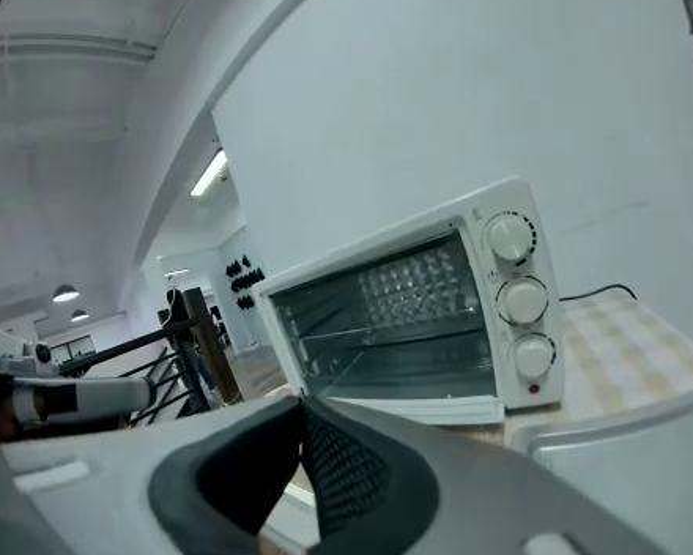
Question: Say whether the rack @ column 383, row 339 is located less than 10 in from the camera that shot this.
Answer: no

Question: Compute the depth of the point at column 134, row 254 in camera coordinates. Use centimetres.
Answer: 243.6 cm

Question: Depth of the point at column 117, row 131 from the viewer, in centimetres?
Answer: 191.4 cm

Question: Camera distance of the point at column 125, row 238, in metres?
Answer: 2.475 m

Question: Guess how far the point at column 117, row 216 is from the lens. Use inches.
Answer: 101.0 in

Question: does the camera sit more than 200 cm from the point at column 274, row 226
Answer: no

